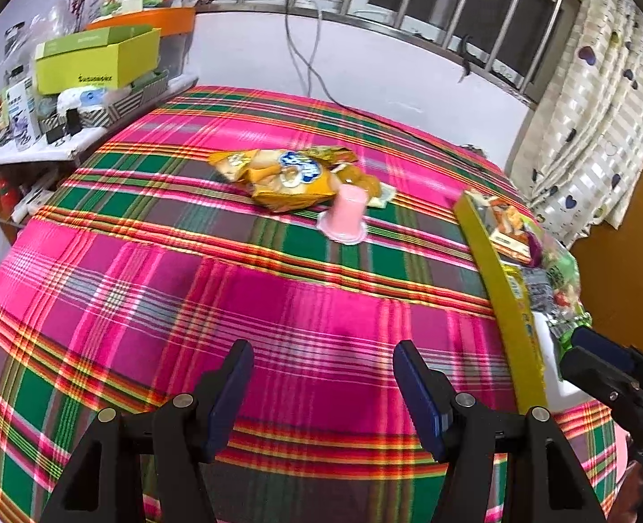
camera depth of point column 382, row 106 (cm) ... 67.3
point column 280, row 226 depth value (cm) ... 24.1
closest between point column 417, row 107 and point column 517, row 220 ... point column 517, row 220
